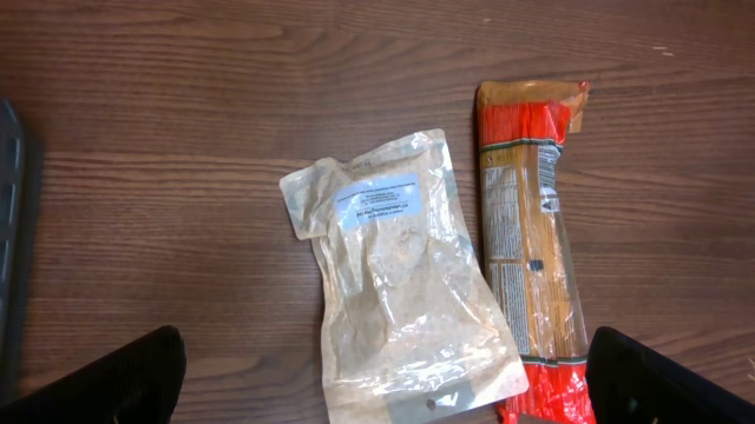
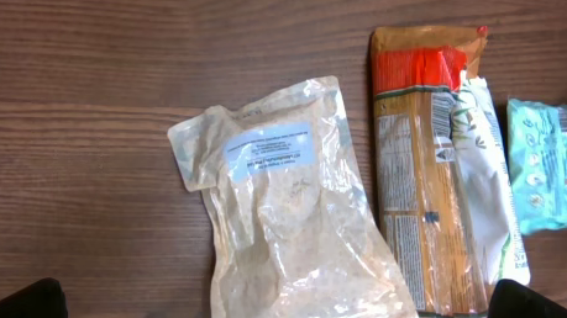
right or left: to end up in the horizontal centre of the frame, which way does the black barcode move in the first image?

left

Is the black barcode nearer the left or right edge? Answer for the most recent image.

right

